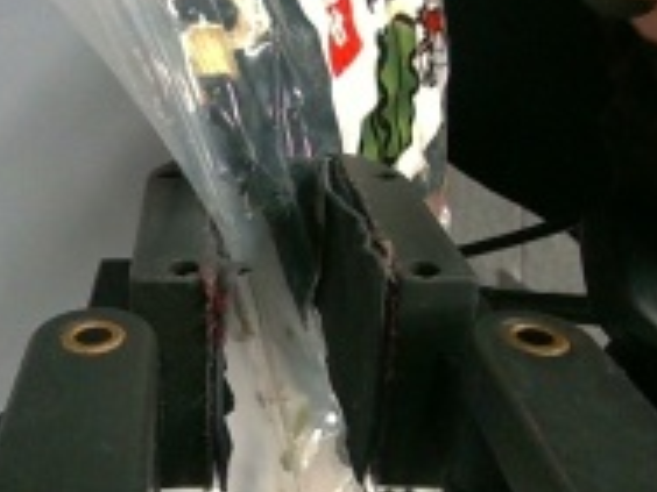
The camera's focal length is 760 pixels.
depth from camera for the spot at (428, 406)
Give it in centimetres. Around 8.9 centimetres.
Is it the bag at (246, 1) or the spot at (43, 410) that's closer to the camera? The spot at (43, 410) is nearer.
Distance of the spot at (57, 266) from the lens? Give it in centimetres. Roughly 17.1 centimetres from the viewpoint.
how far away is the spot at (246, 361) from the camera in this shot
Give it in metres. About 0.112 metres.
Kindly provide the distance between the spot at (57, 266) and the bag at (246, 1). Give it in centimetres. About 9.3 centimetres apart.
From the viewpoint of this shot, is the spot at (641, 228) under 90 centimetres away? yes
